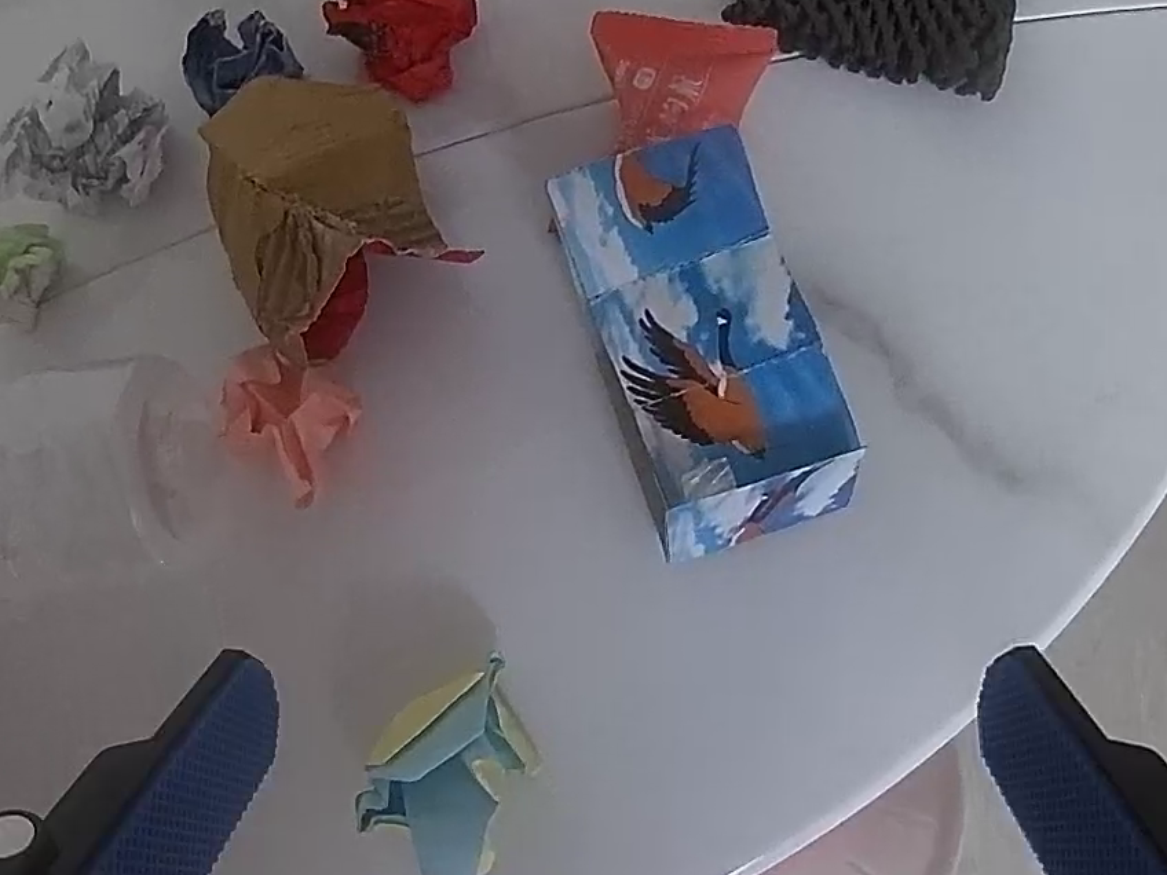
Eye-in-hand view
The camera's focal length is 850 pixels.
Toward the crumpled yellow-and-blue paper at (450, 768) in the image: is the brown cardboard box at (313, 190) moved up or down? Down.
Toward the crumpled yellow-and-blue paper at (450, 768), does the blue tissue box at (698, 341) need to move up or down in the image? Down.
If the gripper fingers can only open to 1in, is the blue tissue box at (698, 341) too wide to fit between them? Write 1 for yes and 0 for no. 1
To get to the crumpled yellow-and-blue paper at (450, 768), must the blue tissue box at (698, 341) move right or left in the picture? Left.
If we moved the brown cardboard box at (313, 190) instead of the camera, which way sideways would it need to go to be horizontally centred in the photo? Right.
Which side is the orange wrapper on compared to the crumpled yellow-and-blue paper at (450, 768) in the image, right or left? Right.
